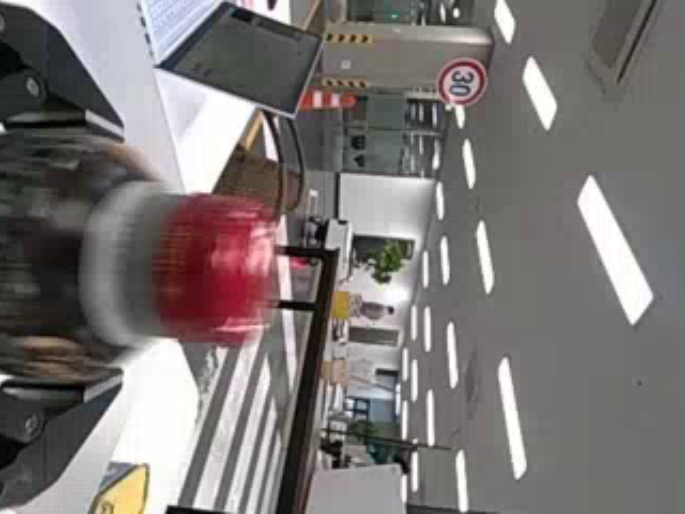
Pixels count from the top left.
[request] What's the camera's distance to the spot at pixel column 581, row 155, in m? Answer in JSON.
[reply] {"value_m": 3.914}
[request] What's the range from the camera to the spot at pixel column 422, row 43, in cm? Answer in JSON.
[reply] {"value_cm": 746.2}
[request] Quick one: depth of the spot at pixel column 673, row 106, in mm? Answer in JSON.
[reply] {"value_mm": 2731}
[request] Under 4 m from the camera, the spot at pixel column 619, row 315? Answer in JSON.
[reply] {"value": true}
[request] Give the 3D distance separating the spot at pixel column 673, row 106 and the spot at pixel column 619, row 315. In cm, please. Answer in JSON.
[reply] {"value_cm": 134.4}
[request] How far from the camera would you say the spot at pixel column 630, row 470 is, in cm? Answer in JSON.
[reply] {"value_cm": 292.9}
